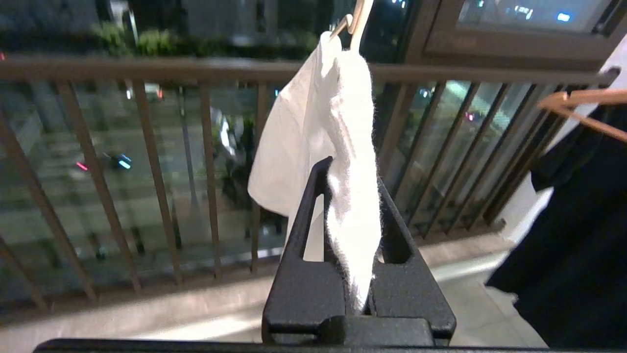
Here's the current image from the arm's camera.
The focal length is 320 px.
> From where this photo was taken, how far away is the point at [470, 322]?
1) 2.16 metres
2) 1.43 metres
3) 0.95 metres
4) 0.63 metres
2
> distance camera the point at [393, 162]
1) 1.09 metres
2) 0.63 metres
1
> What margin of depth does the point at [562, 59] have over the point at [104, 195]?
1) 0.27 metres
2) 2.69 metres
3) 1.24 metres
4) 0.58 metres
1
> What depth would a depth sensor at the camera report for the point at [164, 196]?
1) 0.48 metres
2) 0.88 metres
2
